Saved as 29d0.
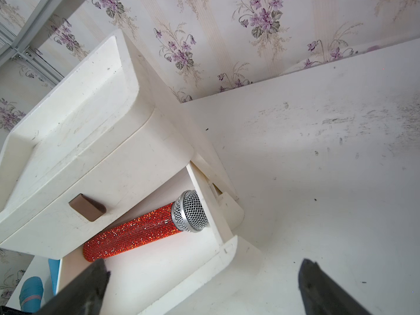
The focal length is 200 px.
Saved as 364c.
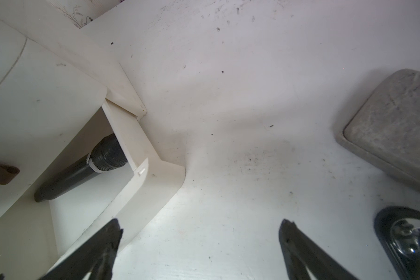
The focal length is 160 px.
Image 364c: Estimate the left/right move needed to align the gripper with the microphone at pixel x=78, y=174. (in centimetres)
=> 18.1 left
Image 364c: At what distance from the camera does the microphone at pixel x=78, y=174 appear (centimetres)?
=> 23.7
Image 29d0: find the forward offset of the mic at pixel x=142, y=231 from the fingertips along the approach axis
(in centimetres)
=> 14.1
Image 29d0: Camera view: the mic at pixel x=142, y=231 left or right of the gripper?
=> left
